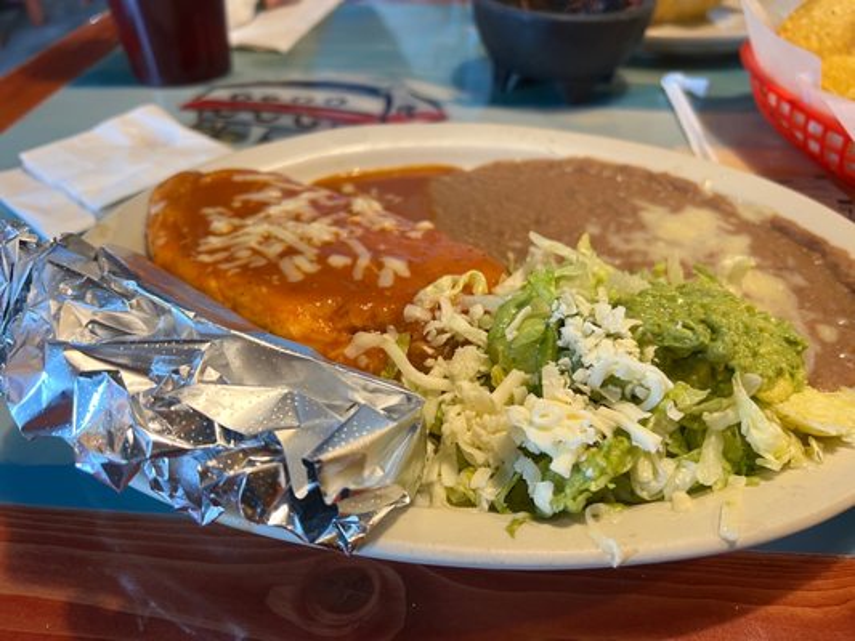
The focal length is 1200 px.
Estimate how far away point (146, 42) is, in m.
0.71
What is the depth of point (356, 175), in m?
0.57
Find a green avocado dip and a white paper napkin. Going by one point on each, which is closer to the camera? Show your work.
Green avocado dip: at (716, 338), depth ≈ 36.4 cm
White paper napkin: at (121, 157), depth ≈ 59.2 cm
Comparison: 36.4 < 59.2
Closer to the camera: green avocado dip
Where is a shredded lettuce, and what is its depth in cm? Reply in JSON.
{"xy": [603, 388], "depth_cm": 35.6}
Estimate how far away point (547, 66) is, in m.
0.66
